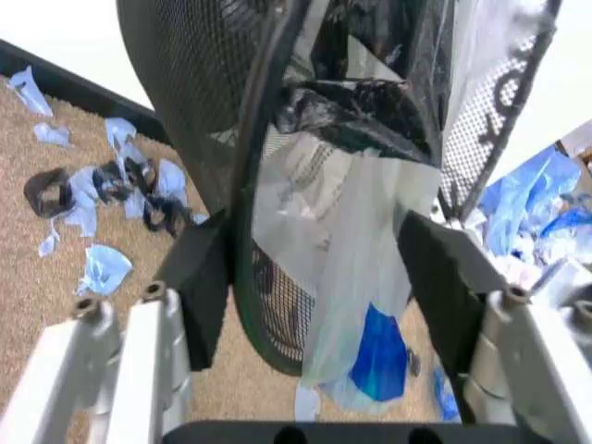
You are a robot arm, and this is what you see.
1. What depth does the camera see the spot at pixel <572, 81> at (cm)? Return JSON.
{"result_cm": 50.8}
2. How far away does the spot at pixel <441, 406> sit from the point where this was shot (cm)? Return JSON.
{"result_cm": 70.1}
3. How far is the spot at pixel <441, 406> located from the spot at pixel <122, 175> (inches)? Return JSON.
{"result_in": 30.1}
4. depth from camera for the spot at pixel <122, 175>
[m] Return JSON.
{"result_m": 0.483}
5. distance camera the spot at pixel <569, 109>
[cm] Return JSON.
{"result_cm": 55.2}
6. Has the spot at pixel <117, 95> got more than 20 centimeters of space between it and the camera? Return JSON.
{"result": true}
